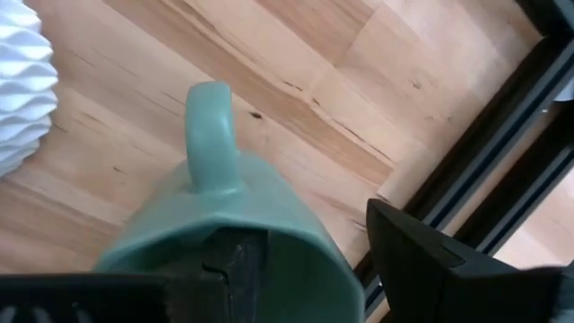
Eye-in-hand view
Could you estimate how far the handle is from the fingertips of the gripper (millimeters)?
50 mm
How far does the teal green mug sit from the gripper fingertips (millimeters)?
38 mm
